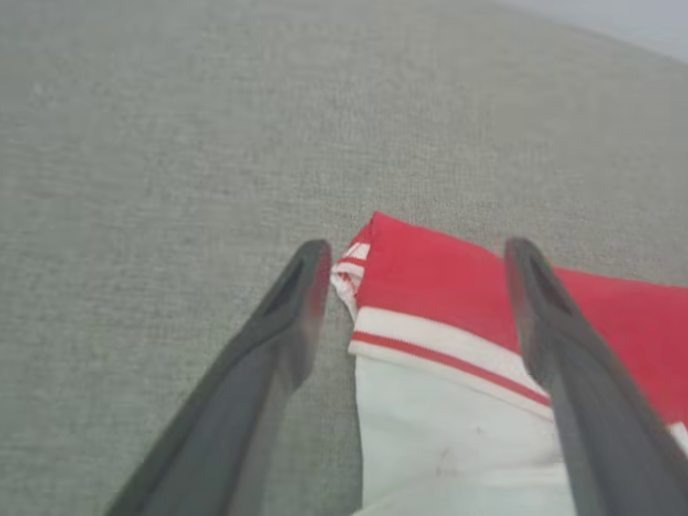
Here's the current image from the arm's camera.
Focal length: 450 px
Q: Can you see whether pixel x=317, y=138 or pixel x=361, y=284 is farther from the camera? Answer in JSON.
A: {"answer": "pixel x=317, y=138"}
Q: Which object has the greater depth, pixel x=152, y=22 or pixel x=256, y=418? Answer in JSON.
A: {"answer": "pixel x=152, y=22"}
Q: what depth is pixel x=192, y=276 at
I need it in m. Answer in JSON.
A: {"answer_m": 0.189}
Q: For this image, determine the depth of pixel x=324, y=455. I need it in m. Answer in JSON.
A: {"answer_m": 0.167}
